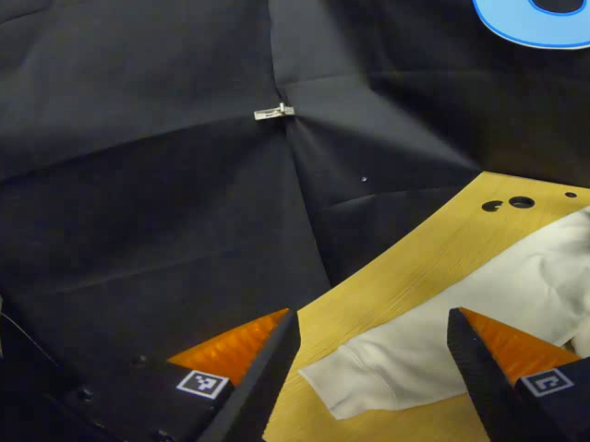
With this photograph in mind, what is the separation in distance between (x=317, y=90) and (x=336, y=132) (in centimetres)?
12.4

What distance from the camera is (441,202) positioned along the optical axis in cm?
64.7

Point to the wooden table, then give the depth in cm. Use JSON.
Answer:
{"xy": [391, 279], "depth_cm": 37.6}

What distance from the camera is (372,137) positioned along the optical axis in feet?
2.102

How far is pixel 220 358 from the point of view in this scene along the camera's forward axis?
10.9 cm

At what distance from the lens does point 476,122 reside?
0.495 m

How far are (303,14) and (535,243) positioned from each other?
733mm

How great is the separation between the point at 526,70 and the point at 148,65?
767 millimetres

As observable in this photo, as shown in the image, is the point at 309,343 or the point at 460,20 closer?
the point at 309,343

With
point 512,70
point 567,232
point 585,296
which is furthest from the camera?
point 512,70

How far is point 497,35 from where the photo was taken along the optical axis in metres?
0.335

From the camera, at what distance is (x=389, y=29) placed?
490 millimetres

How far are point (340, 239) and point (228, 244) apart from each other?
11.15 inches

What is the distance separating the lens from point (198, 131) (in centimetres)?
59.7

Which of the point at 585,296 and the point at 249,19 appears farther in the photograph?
the point at 249,19

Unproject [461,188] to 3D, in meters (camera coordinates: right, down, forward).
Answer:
(0.392, -0.081, 0.617)

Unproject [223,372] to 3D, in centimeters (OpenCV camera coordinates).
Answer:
(-3.1, 6.6, 9.8)

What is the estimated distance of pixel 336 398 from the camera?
239mm
